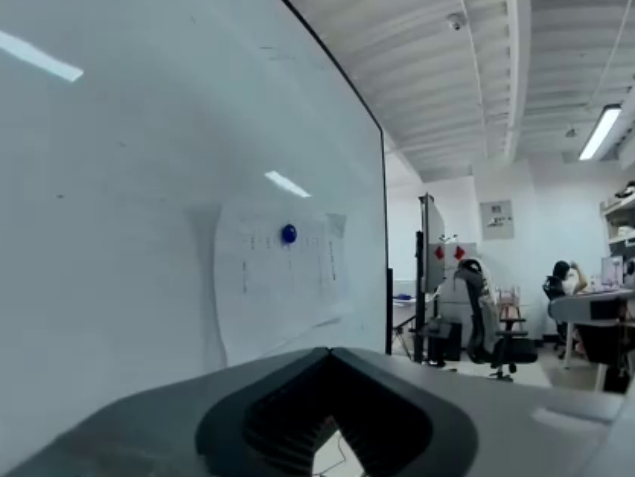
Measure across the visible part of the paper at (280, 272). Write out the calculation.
Physical span ≈ 18.5 cm
Edge pixels: (277, 214), (284, 342)
Span in the image = √((284 - 277)² + (342 - 214)²) = 128 px
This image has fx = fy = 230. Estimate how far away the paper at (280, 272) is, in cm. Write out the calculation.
Distance = focal length · physical span / span in the image = 230 · 18.5 / 128 = 33.2 cm
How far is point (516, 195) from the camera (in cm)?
257.8
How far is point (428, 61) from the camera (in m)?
1.482
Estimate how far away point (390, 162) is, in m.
2.953
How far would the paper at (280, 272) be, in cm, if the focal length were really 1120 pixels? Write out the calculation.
Distance = focal length · physical span / span in the image = 1120 · 18.5 / 128 = 161.9 cm
